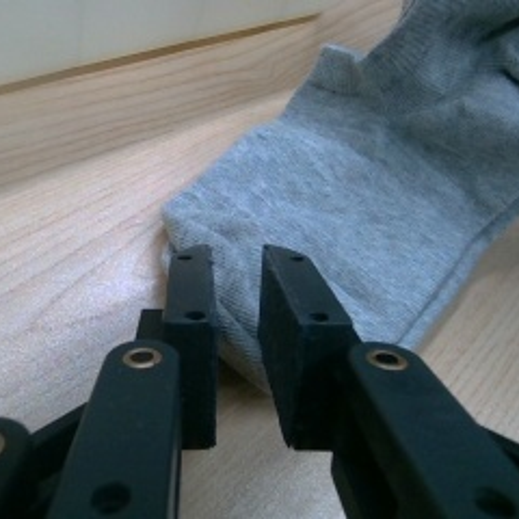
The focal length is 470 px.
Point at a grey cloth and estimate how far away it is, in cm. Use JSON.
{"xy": [431, 130], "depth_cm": 15.4}
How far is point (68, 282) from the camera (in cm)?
12.4
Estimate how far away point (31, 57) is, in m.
0.156
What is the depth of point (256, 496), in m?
0.103
